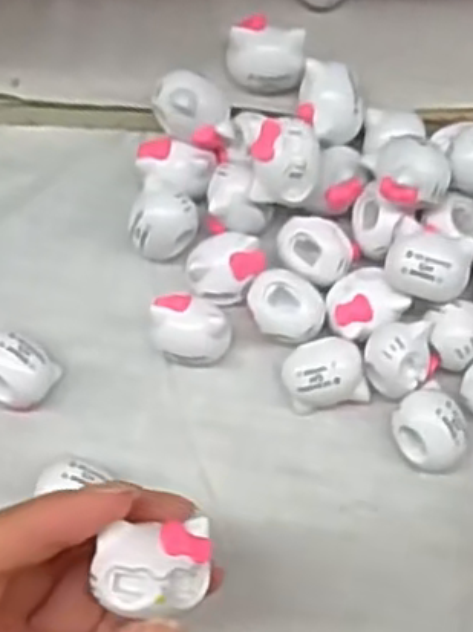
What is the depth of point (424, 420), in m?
0.282
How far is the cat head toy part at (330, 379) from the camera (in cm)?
29.6
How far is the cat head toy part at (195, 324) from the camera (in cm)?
30.0
